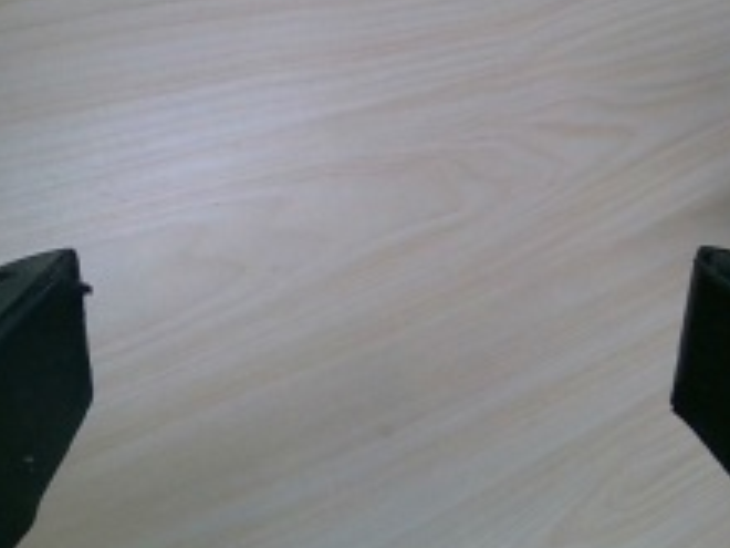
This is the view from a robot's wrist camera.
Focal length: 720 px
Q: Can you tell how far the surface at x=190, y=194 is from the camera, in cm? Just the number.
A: 29.4
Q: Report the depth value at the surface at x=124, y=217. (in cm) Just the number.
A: 28.1
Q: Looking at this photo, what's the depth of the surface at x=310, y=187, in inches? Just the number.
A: 12.5
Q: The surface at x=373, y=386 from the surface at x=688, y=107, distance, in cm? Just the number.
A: 26.0
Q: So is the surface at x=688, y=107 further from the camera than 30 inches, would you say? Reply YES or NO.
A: NO
